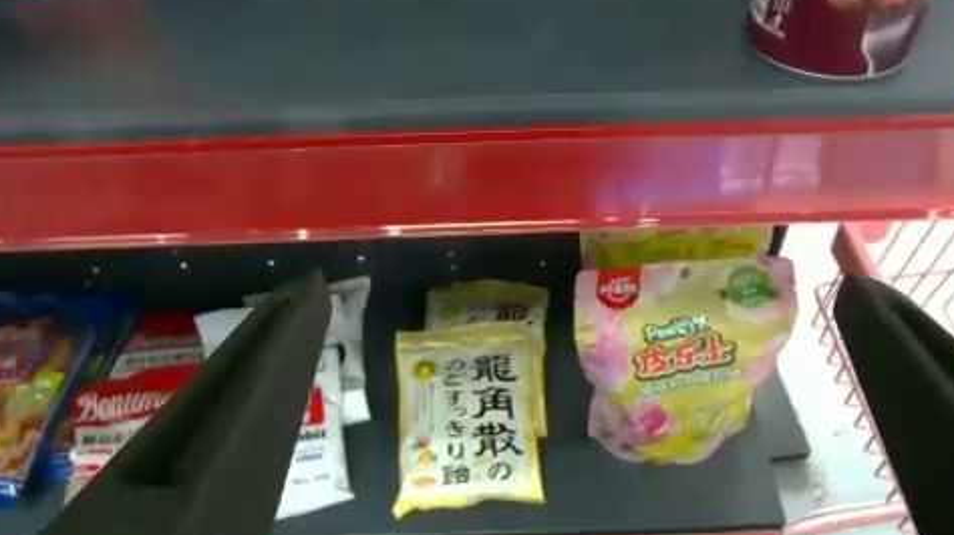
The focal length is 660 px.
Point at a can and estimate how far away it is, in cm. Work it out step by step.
Pixel: (838, 3)
Opposite edges: (749, 17), (924, 17)
Apparent size = 924 - 749 = 175 px
Physical size: about 7.7 cm
Depth = focal length * physical size / apparent size = 660 * 7.7 / 175 = 29.0 cm
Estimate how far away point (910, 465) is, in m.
0.10
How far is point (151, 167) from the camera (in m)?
0.27
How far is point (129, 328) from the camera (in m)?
0.72
